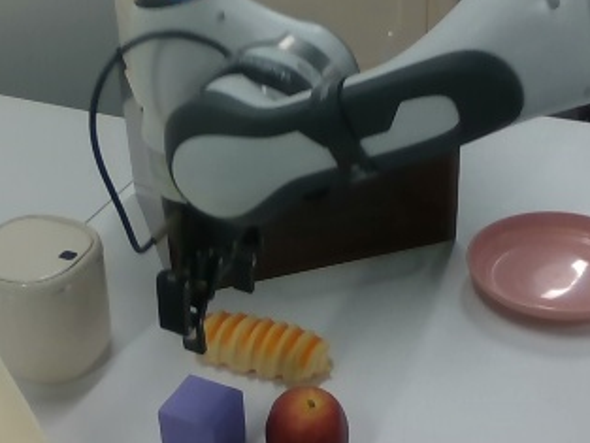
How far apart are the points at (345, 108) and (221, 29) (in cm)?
16.1
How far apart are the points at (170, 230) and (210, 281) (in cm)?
5.9
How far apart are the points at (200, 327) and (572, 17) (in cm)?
45.9
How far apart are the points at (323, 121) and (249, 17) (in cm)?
14.5
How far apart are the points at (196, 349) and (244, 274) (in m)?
0.098
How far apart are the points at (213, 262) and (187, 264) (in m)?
0.026
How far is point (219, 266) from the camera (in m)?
0.990
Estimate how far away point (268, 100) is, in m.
0.759
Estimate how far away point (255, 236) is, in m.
1.071
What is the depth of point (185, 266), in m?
0.978
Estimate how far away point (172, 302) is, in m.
0.973
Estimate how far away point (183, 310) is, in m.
0.969
